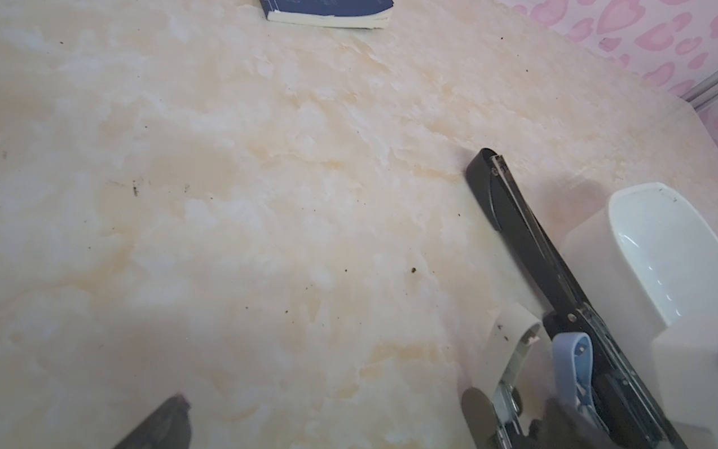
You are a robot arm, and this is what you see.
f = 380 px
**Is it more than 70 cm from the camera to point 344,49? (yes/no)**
No.

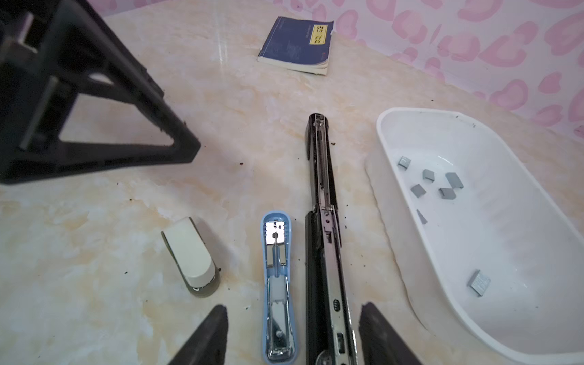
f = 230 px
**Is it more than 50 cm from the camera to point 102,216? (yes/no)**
No.

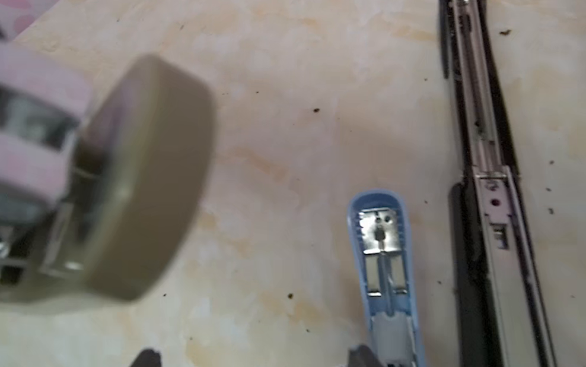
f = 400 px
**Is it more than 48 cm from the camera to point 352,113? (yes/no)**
No.

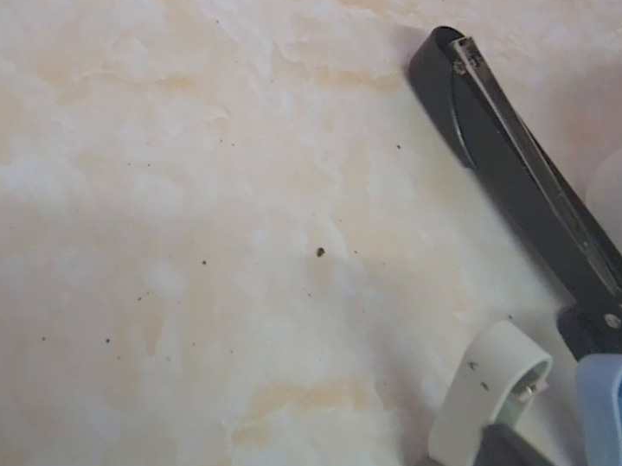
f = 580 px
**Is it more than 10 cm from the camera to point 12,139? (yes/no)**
Yes.

